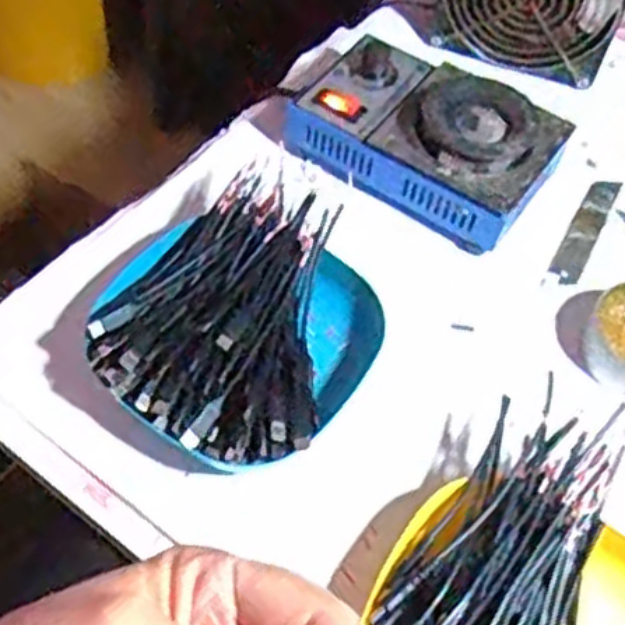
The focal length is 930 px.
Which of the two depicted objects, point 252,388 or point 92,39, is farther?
point 92,39

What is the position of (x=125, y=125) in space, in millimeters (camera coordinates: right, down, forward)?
(-306, -307, 1488)

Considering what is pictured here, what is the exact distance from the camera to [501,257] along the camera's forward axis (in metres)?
0.559

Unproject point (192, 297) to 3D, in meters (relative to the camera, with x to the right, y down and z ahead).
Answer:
(-0.062, -0.008, 0.479)

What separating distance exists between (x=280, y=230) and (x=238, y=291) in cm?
4.7

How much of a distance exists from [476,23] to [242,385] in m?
0.330

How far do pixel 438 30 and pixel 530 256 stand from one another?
19.8cm

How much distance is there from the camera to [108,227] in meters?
0.546

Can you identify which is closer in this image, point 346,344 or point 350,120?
point 346,344

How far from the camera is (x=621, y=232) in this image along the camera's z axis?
23.01 inches

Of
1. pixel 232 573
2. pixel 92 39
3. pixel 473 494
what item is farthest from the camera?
pixel 92 39

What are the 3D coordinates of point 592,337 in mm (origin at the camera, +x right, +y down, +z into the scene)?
(151, 13, 517)

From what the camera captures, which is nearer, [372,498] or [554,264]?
[372,498]

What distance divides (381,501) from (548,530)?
84mm

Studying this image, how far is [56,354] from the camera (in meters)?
0.491

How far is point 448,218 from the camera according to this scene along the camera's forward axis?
548 millimetres

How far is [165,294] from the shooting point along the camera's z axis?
476 mm

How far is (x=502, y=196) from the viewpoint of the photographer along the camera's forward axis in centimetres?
54.3

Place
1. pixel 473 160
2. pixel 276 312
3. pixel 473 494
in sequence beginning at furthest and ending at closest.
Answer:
pixel 473 160 > pixel 276 312 > pixel 473 494

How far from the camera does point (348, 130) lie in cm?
55.4

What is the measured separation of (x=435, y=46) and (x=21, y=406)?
0.388 m

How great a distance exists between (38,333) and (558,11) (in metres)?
0.395

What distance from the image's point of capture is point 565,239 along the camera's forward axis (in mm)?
574
